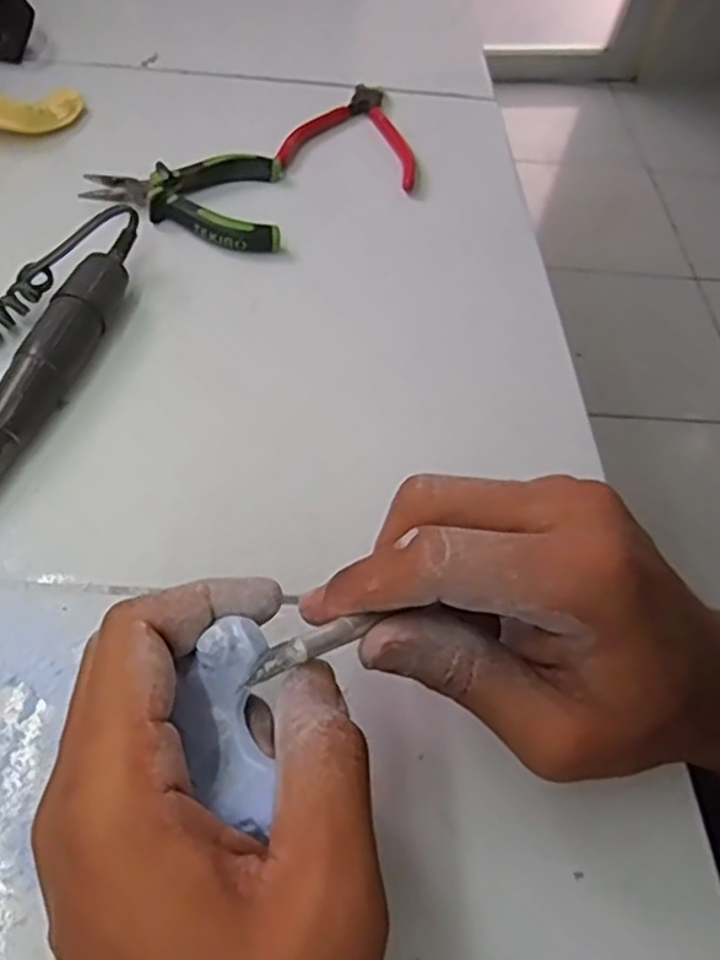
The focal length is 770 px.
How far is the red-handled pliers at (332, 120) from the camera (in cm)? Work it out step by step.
Edges: (274, 160), (417, 160)
Actual size across the line of sight ≈ 9.7 cm
Apparent size = 417 - 274 = 143 px
Depth = focal length * actual size / apparent size = 770 * 9.7 / 143 = 52.2 cm
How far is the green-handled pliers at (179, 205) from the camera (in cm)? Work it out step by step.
Edges: (85, 178), (280, 178)
Actual size across the line of sight ≈ 11.5 cm
Apparent size = 280 - 85 = 195 px
Depth = focal length * actual size / apparent size = 770 * 11.5 / 195 = 45.4 cm
